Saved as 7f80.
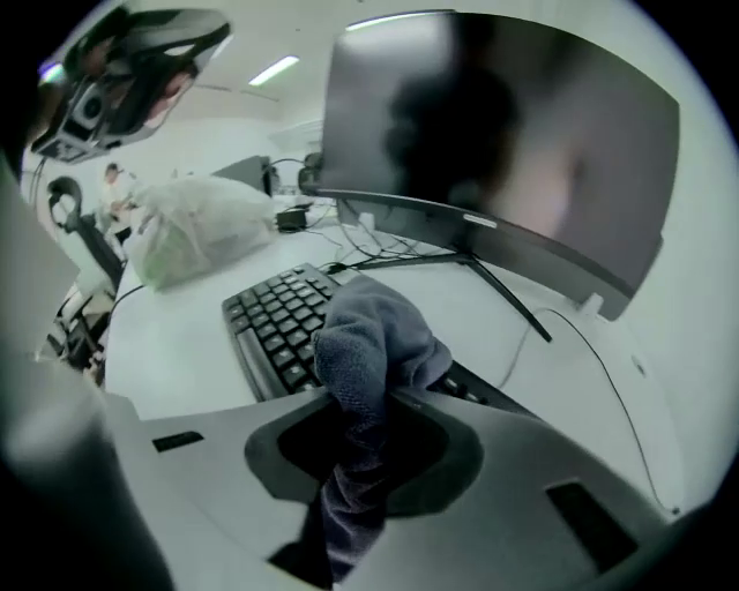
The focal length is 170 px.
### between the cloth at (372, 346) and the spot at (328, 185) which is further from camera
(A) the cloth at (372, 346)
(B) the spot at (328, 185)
B

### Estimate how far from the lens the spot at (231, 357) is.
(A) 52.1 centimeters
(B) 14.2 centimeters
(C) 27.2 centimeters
B

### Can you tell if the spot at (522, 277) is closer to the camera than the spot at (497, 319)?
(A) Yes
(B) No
B

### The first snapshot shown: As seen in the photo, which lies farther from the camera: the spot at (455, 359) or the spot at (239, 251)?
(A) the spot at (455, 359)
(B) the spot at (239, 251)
B

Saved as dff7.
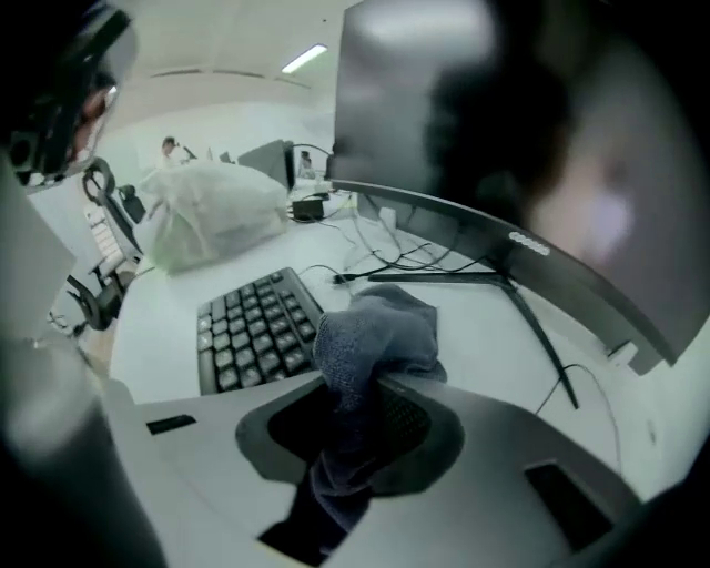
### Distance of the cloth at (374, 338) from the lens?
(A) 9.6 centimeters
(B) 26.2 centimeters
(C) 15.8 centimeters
A

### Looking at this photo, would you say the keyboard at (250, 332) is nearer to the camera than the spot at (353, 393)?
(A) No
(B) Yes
A

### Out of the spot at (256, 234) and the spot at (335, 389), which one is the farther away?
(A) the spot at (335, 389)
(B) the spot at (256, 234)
B

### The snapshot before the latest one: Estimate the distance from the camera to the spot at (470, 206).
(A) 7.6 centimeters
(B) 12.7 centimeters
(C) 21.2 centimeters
C

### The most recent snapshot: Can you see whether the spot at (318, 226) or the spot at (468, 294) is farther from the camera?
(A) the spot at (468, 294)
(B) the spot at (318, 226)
B

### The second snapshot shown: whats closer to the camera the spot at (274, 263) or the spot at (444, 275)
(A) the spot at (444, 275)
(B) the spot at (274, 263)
A

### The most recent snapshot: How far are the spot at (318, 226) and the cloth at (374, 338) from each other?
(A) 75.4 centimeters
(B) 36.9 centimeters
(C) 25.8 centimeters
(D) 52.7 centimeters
B

